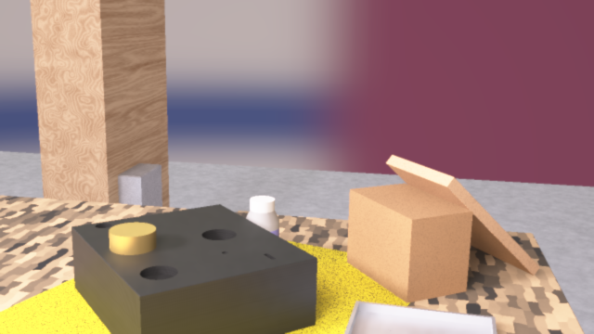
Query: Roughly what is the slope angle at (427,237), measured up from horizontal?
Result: around 90 deg
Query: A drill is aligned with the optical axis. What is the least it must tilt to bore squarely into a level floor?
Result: around 77 deg
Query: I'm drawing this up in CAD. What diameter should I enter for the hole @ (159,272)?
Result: around 4 cm
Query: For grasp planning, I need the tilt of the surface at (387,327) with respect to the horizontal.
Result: around 0 deg
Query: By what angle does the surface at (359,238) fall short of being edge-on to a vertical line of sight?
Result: around 0 deg
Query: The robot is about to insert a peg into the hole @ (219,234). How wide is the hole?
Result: around 4 cm
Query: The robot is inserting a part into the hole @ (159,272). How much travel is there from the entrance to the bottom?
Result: around 1 cm
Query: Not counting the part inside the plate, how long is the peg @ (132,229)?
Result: around 2 cm
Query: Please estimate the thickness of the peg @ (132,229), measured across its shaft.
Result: around 5 cm
